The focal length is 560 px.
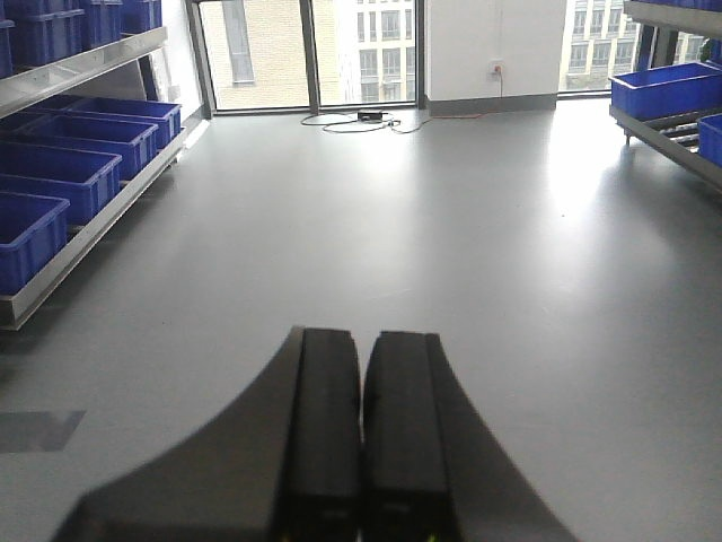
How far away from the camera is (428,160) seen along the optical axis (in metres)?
3.205

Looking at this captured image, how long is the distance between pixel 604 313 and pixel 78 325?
1.640 m

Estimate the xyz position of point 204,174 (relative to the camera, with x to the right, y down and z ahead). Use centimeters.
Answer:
(-85.8, -40.8, 323.2)

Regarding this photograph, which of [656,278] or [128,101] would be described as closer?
[656,278]

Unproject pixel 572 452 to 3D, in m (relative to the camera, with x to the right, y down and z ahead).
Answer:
(0.471, 0.445, 1.198)

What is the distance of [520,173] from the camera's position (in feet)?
9.550

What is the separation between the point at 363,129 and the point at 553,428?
2.958 meters

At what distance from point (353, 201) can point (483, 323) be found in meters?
1.172

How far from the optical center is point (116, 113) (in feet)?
10.117

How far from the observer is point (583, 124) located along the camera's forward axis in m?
3.663

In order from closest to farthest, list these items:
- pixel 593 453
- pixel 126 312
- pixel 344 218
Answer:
pixel 593 453, pixel 126 312, pixel 344 218

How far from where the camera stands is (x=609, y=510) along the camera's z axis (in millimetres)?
1071

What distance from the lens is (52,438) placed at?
1.333m

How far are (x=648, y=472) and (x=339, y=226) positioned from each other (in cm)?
156.5

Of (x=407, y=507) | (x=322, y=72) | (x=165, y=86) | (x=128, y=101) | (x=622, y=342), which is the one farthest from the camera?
(x=322, y=72)

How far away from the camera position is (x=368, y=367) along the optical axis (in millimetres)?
121

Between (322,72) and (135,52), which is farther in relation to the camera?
(322,72)

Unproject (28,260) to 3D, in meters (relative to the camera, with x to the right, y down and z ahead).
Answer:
(-0.963, 0.047, 1.659)

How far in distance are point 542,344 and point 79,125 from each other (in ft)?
7.699

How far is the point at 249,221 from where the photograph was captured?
100.85 inches

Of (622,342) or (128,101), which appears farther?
(128,101)

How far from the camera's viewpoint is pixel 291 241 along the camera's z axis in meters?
2.344

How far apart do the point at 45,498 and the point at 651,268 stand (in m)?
1.916
